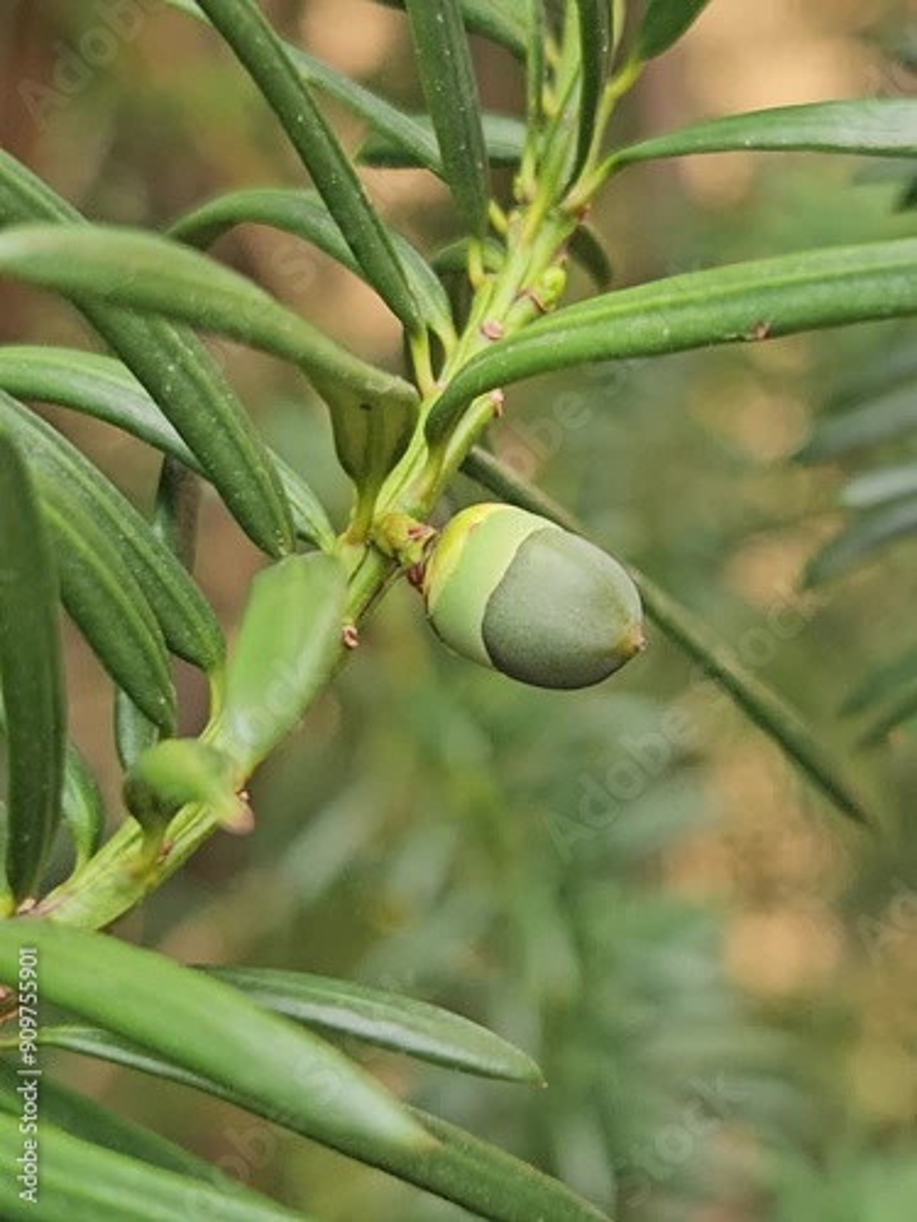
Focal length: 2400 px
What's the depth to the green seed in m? 0.071
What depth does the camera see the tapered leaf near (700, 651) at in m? 0.085
